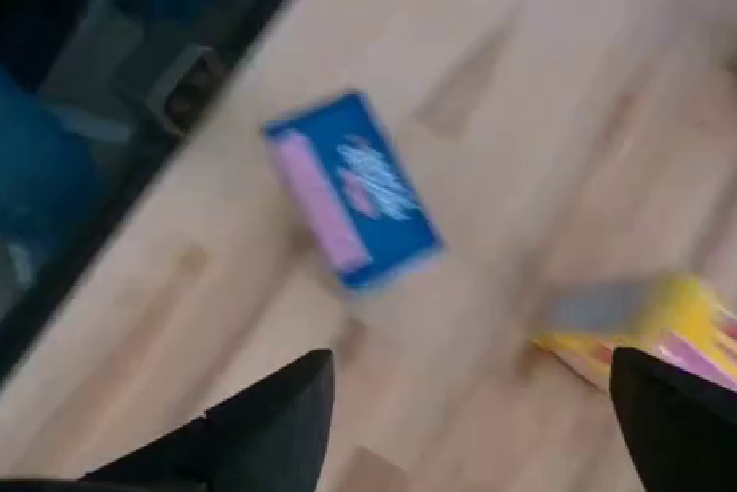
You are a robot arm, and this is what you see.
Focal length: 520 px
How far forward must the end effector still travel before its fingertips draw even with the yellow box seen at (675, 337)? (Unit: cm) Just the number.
10.2
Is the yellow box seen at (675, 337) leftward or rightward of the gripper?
right
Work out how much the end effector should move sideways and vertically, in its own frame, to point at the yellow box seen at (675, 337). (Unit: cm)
right 9.4 / down 4.5
